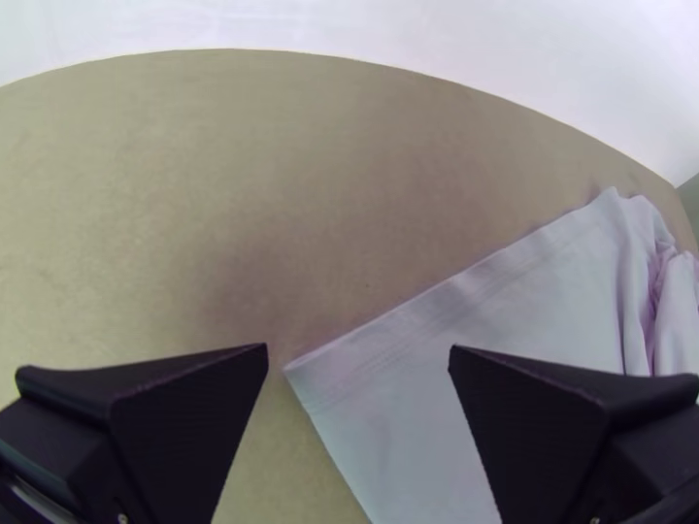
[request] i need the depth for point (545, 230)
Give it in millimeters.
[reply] The depth is 199 millimeters.
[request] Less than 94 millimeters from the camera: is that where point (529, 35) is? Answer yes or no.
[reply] no
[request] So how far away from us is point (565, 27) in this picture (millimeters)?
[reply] Somewhere near 184 millimeters.
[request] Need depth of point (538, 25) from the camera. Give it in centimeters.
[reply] Maybe 18.6 centimeters.
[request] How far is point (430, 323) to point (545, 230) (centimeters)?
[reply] Best guess: 12.1 centimeters.
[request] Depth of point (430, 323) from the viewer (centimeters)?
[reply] 14.5 centimeters or so.
